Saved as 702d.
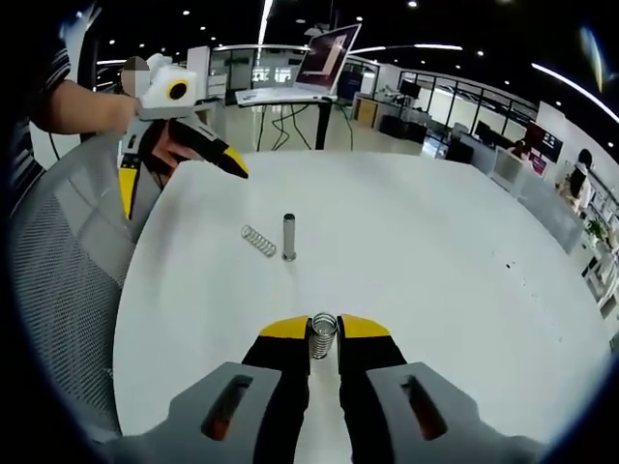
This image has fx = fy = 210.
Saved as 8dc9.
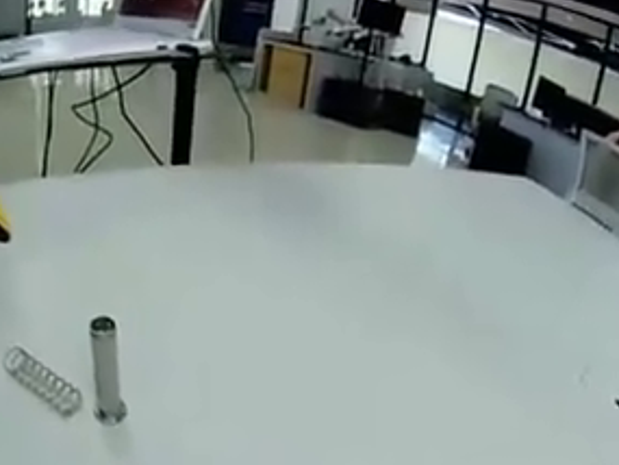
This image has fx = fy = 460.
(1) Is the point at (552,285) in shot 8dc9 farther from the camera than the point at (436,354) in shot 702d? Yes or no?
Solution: yes
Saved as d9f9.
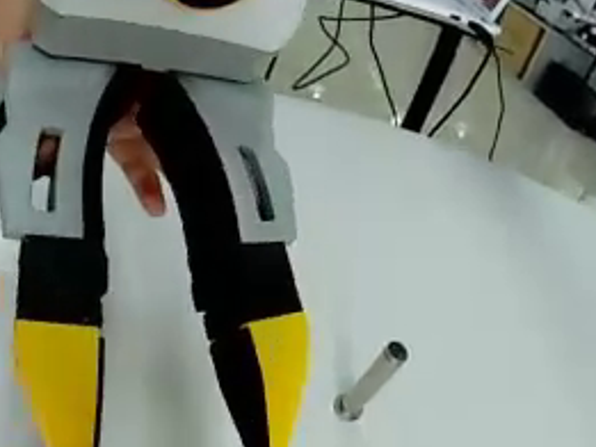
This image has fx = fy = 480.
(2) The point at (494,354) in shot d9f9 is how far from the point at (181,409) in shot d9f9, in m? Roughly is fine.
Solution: about 0.23 m
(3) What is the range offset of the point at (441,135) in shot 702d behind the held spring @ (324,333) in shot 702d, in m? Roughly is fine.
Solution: about 4.17 m
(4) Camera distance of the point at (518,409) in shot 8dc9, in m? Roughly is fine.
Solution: about 0.28 m
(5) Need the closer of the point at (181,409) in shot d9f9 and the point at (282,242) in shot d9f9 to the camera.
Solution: the point at (282,242) in shot d9f9
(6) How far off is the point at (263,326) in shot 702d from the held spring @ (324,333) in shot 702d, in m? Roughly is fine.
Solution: about 0.08 m
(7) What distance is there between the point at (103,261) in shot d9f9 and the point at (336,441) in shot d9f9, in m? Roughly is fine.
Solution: about 0.17 m
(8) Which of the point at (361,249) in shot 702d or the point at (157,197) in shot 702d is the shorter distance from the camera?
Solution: the point at (361,249) in shot 702d
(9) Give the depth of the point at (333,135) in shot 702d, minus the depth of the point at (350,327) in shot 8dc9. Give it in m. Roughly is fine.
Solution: 3.13 m
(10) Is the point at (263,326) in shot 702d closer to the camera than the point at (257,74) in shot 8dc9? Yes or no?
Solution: yes
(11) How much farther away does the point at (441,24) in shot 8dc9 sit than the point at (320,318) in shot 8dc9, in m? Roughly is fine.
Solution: about 5.19 m
